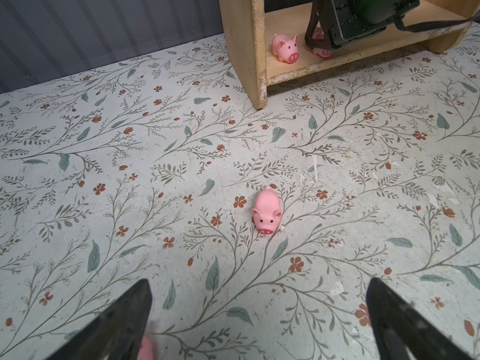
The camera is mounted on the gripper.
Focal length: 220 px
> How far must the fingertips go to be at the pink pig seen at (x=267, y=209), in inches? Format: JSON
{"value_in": 5.8}
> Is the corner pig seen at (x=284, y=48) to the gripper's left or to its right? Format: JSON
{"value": "right"}
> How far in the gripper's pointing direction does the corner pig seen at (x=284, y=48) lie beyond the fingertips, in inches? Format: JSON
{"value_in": 11.4}
